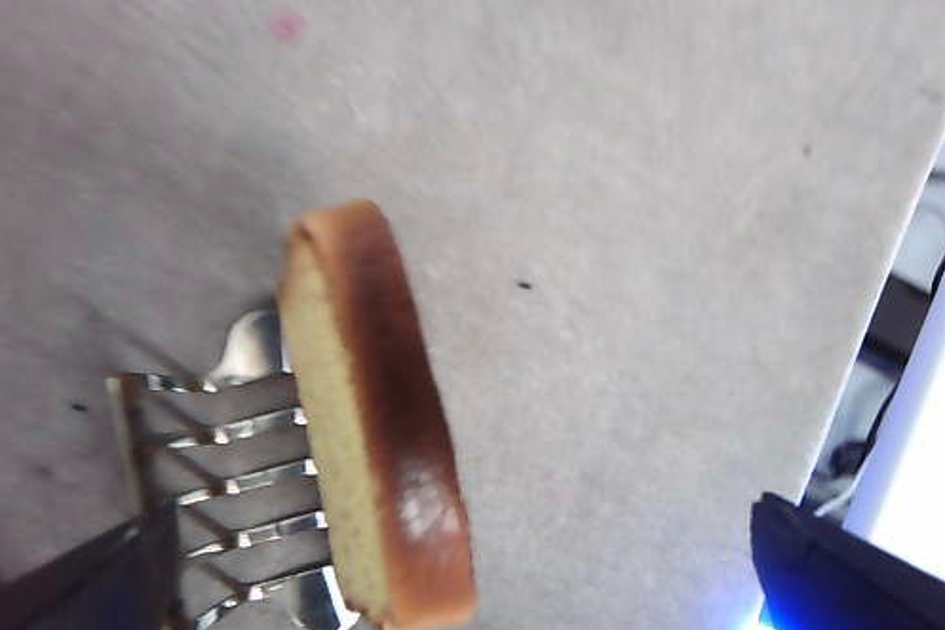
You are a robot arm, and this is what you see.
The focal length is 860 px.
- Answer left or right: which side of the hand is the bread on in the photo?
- Left.
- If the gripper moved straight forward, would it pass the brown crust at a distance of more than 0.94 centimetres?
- Yes.
